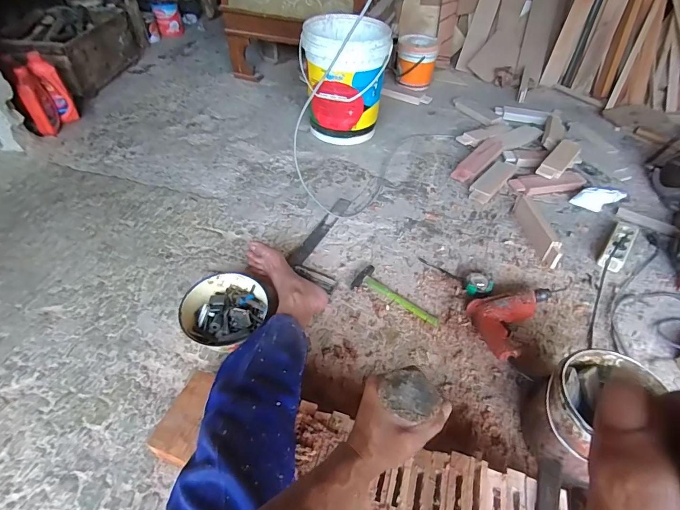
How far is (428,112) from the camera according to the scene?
1.657 metres

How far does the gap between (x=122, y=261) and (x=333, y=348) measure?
2.004ft

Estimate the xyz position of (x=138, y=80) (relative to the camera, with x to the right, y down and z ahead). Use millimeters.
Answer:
(-962, -837, 1841)

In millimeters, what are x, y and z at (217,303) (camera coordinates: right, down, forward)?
(-273, 109, 849)

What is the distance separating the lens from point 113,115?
156.6 centimetres

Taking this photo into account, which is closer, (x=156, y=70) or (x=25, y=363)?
(x=25, y=363)

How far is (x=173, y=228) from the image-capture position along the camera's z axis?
43.43 inches

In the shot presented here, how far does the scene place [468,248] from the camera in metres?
1.070

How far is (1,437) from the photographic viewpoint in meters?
0.690

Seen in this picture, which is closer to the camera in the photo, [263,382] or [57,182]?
[263,382]

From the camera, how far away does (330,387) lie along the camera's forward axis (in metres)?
0.808

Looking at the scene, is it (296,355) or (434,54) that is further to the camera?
(434,54)

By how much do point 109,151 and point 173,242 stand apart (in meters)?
0.598

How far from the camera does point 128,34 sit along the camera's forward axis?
1.885 metres

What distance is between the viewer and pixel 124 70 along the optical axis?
1.867m

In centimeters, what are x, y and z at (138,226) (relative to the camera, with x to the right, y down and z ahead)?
(-58.0, -8.2, 110.0)

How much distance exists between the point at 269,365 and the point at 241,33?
1.709 m

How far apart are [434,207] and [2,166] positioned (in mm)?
1439

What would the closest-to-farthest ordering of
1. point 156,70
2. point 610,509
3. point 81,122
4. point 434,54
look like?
point 610,509
point 81,122
point 434,54
point 156,70

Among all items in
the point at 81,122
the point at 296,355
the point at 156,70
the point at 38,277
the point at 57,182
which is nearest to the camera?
the point at 296,355

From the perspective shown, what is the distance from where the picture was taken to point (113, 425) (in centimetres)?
71.7

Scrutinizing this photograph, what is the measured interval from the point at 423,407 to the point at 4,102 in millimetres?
1630

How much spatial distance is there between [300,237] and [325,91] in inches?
22.09
